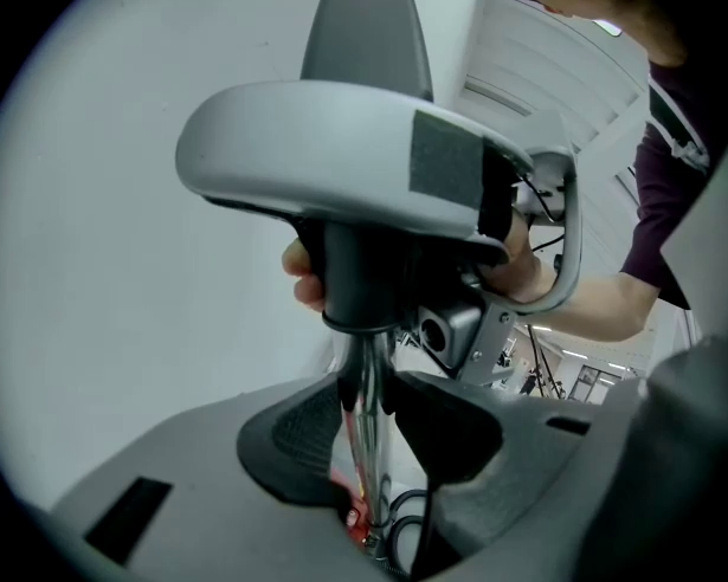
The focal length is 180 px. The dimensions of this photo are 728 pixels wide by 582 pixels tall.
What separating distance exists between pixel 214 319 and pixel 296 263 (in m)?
0.240

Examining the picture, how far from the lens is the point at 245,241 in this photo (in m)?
0.227

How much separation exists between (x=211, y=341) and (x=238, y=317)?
0.197 feet

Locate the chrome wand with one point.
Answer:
(369, 473)

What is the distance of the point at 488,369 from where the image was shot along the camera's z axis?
0.099 metres

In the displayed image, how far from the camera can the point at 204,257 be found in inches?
6.95

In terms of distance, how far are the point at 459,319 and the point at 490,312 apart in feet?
0.065

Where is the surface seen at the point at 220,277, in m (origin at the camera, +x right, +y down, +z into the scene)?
(-0.199, -0.019, 0.211)

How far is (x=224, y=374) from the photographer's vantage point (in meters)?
0.282

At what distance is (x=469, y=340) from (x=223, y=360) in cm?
38.0

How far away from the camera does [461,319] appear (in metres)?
0.093

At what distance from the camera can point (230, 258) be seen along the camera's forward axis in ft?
0.700

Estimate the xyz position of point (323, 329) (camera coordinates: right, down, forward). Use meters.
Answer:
(-0.179, 0.171, 0.775)

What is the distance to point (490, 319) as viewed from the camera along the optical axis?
9.1 cm

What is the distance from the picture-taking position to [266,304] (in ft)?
1.094
